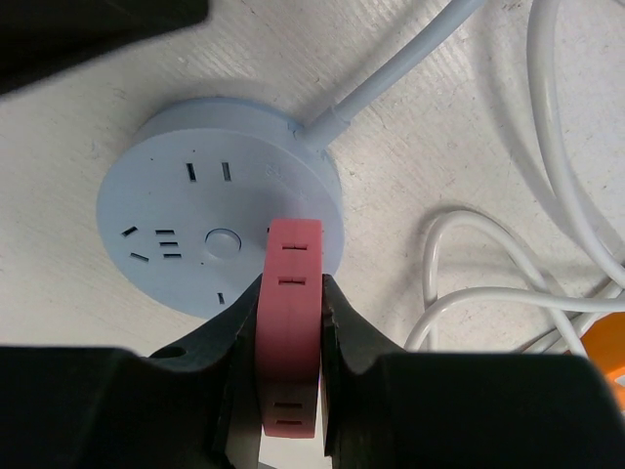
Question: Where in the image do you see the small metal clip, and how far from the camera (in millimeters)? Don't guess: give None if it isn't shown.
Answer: None

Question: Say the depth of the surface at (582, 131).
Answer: 159 millimeters

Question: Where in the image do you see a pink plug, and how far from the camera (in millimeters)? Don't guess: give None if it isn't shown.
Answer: (290, 293), 100 millimeters

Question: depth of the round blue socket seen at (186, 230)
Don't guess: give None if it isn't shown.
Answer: 153 millimeters

